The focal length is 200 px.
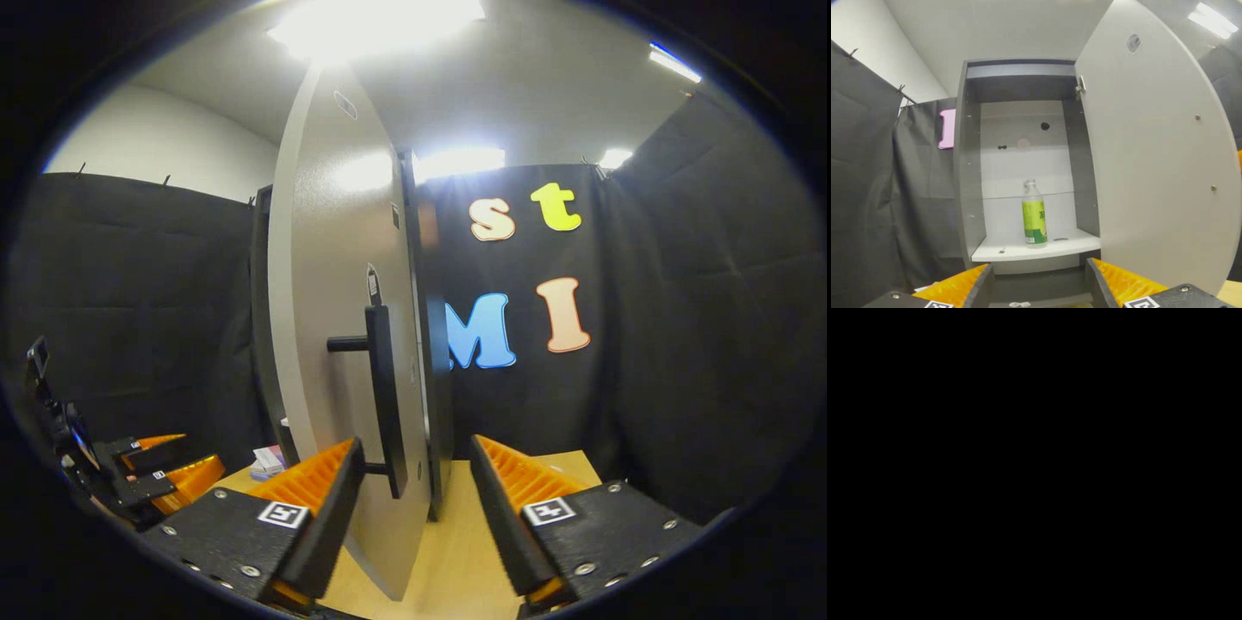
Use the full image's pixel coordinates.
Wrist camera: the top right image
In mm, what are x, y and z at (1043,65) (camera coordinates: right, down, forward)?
(25, -348, 603)

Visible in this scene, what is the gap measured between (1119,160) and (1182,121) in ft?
0.612

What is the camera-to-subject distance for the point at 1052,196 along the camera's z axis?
75.3 centimetres

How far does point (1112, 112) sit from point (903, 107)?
1.542 m

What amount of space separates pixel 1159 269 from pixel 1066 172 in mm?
582

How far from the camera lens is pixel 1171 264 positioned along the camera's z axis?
206mm

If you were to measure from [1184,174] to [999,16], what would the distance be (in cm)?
241.1

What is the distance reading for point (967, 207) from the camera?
1.583 feet

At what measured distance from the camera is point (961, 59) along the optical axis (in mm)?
2369

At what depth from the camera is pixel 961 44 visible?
6.699ft

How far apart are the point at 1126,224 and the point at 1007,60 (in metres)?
0.643

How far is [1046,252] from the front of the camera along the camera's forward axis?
1.409ft

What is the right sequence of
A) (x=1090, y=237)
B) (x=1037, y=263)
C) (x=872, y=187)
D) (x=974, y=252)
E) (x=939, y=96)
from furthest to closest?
1. (x=939, y=96)
2. (x=872, y=187)
3. (x=1037, y=263)
4. (x=1090, y=237)
5. (x=974, y=252)

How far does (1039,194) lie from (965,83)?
0.443m

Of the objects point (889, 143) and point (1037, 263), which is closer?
point (1037, 263)

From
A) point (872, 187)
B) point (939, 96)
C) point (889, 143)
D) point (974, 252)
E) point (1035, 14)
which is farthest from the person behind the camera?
point (939, 96)

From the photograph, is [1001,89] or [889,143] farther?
[889,143]

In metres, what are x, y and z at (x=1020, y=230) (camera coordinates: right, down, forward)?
(-0.062, 0.342, 0.705)

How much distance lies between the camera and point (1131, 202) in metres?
0.348

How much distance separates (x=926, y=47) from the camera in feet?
6.353

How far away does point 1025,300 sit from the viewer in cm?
43.1

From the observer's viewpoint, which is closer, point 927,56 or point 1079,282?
point 1079,282

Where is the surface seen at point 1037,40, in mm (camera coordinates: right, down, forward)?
(11, -1701, 2141)
